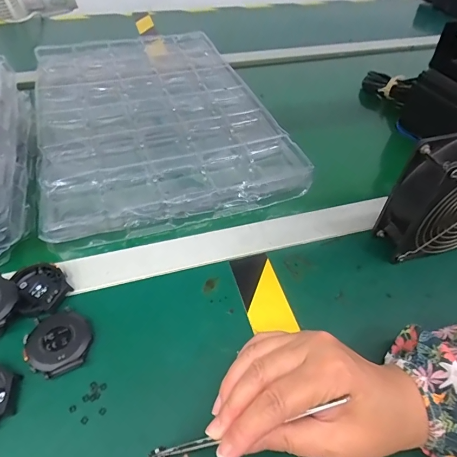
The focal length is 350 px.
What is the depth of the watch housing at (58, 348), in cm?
28.2
